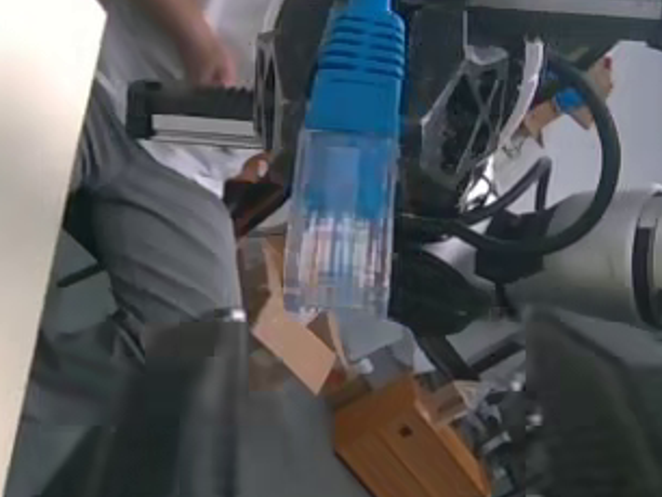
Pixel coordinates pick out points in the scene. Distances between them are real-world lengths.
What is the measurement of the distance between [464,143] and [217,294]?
1.026 m

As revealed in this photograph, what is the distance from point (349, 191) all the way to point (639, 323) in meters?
0.281

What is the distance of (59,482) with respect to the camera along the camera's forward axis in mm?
71

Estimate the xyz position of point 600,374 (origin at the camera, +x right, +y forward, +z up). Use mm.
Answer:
(26, 84, -13)

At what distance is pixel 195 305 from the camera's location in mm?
1166

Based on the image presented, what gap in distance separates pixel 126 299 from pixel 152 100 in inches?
39.85

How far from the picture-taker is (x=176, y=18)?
1188mm

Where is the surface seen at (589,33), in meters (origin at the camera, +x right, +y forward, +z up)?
(0.055, 0.184, 0.046)

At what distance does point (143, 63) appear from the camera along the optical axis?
4.058 feet

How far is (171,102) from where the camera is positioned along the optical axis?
21.2 centimetres

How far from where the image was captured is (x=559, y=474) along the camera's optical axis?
9.4cm

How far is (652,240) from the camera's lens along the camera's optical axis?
1.146 ft

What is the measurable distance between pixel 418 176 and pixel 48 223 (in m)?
0.267

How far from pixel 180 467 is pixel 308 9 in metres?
0.128

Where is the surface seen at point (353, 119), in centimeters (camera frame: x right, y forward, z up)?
(0.3, 11.5, 1.7)

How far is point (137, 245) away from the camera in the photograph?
118.0 centimetres

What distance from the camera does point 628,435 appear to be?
74mm

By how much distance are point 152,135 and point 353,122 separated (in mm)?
117
